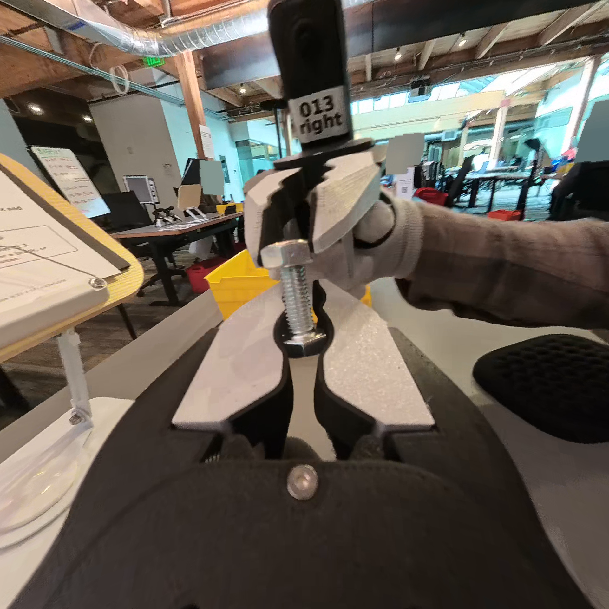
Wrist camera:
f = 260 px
Query: Camera distance of the hex nut at <303, 343> (millimeters)? Answer in JSON.
Result: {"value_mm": 85}
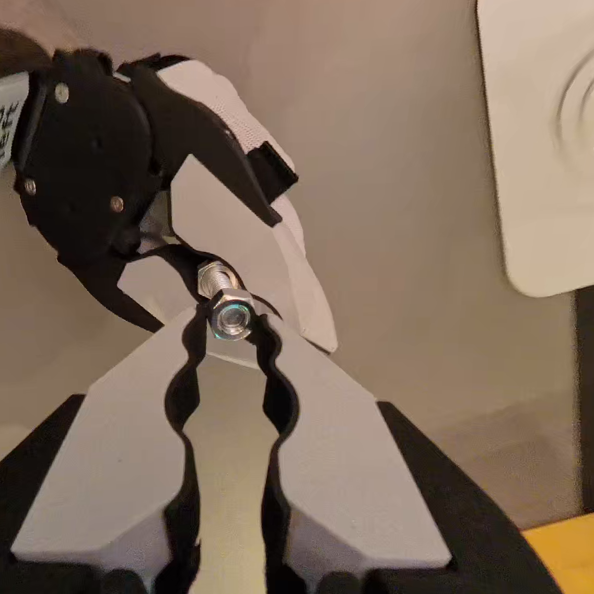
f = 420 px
Query: Camera distance of the spot at <539, 144> (millimeters)? Answer in JSON.
Result: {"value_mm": 341}
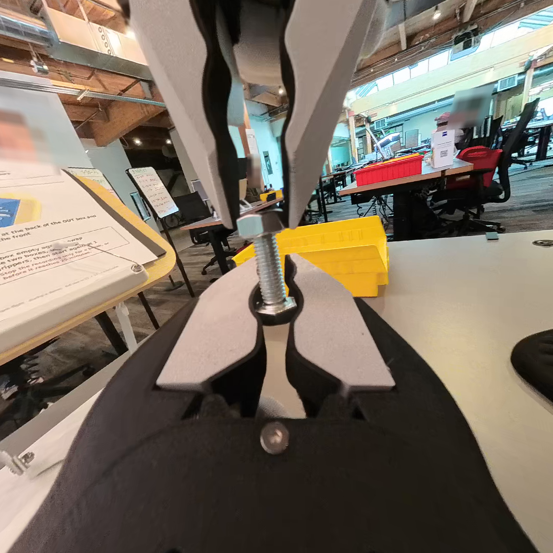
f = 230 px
Query: Camera distance of the spot at <294, 35> (millimeters)? Answer in JSON.
Result: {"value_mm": 60}
